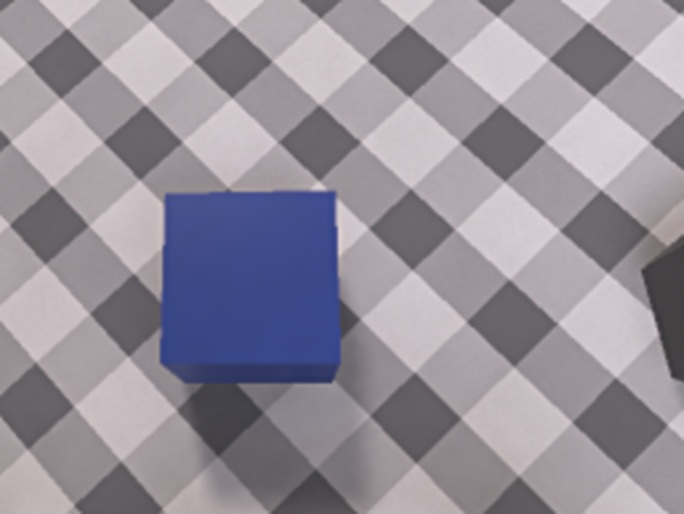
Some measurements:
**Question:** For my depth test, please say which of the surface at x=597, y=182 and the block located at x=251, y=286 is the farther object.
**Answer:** The surface at x=597, y=182 is the more distant one.

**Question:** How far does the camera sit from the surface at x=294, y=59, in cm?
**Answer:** It's about 18.0 centimeters away.

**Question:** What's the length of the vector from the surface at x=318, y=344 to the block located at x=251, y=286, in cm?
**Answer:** I get 1.5 centimeters.

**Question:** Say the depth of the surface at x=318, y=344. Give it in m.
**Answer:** It's roughly 0.133 meters from the lens.

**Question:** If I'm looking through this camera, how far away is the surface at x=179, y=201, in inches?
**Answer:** Its depth is about 5.4 inches.

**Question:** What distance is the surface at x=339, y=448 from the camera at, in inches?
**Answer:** Roughly 6.2 inches from the viewpoint.

